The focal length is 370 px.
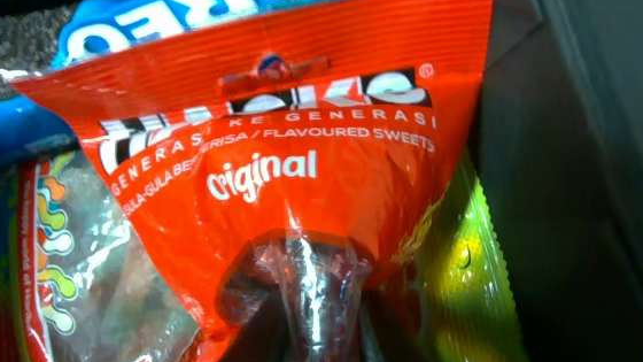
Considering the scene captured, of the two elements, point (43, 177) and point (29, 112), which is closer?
point (29, 112)

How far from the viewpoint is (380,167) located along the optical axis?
8.3 cm

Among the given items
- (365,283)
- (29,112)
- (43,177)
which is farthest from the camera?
(43,177)

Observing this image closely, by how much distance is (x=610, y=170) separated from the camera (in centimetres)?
8.1

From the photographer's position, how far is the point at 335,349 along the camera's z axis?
7.1 centimetres

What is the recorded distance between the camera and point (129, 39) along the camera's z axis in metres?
0.11

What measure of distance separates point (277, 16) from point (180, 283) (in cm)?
6.9

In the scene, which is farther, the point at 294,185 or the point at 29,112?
the point at 29,112

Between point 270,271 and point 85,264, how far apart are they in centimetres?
8.4

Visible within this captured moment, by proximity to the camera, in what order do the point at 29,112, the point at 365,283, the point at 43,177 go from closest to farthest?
the point at 365,283, the point at 29,112, the point at 43,177

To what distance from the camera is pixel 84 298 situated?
0.403 feet

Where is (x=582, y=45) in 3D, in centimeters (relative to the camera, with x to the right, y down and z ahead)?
(5.7, -3.0, 8.1)

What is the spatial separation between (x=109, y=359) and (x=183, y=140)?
0.08 metres

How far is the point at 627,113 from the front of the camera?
0.08m

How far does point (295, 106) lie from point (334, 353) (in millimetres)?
59

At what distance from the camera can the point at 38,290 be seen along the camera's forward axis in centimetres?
12.5

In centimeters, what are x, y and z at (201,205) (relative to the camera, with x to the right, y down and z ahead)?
(-2.8, 0.6, 8.7)

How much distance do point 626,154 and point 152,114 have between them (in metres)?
0.11

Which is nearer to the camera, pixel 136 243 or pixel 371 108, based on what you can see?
pixel 371 108

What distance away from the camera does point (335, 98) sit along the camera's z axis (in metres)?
0.10

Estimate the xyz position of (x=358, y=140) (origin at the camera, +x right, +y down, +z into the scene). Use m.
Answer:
(0.008, -0.009, 0.084)

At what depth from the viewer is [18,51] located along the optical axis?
0.357 feet

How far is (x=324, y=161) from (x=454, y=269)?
7.0 centimetres
